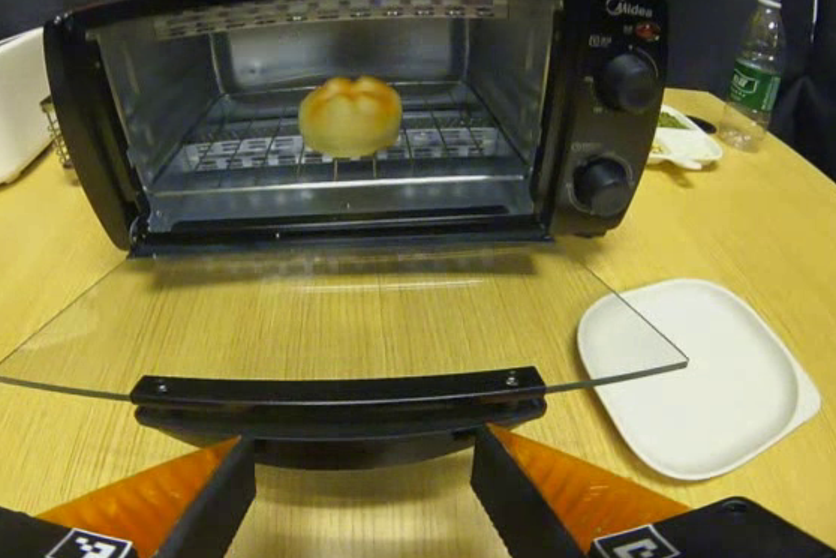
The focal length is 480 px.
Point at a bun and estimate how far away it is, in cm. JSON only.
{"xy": [351, 110], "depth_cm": 29.8}
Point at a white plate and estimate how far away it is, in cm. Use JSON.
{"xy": [704, 414], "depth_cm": 18.0}
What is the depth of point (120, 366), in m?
0.231
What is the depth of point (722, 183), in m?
0.349
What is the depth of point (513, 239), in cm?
27.9
